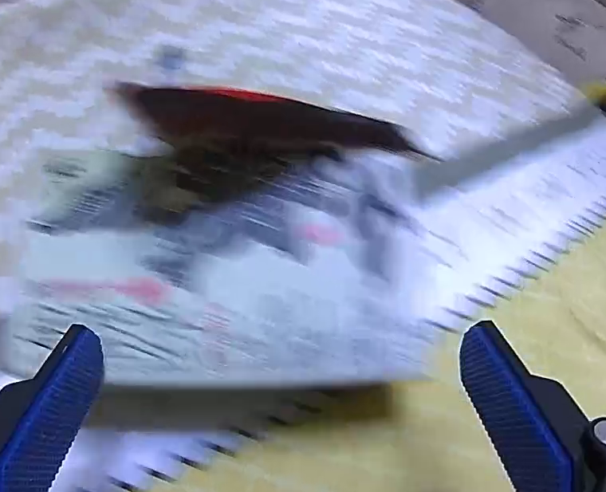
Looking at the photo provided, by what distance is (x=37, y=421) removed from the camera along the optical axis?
0.076 metres

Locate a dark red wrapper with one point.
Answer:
(265, 124)

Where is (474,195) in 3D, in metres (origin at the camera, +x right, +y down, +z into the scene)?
(0.083, -0.023, 0.227)

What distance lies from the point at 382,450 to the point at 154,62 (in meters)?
0.235

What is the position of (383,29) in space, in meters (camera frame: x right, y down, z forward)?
(0.060, -0.154, 0.324)

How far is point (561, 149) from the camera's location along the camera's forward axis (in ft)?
0.871

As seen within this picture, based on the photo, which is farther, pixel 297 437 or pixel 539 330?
pixel 539 330

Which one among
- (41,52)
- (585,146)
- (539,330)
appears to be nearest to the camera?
(539,330)

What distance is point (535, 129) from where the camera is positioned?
0.898 feet

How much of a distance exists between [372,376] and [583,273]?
0.136 m

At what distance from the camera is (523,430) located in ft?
0.268

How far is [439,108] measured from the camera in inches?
10.67

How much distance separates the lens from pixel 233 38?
28.8 centimetres

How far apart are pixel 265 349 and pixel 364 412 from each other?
0.048 metres

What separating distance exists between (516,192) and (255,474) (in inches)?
7.20

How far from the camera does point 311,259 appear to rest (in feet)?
0.461

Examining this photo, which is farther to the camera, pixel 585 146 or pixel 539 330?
pixel 585 146

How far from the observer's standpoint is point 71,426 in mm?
90
